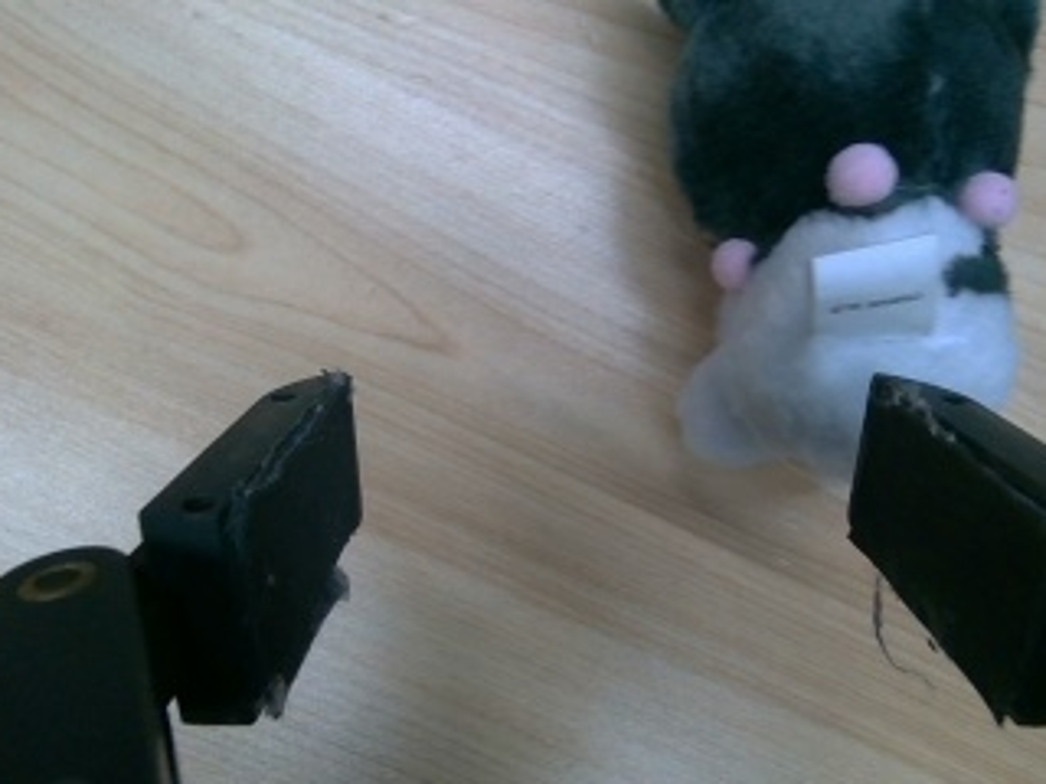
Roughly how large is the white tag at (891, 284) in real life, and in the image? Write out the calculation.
Physical size: about 1.8 cm
Endpoints: (812, 287), (939, 283)
Apparent size = sqrt((939 - 812)^2 + (287 - 283)^2) = 127 px
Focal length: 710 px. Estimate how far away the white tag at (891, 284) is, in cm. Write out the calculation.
Depth = focal length * physical size / apparent size = 710 * 1.8 / 127 = 10.1 cm
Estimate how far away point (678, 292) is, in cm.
16.1
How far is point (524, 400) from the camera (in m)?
0.154
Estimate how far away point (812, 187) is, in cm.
12.2
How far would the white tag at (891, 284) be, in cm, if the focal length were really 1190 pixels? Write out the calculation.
Depth = focal length * physical size / apparent size = 1190 * 1.8 / 127 = 16.9 cm
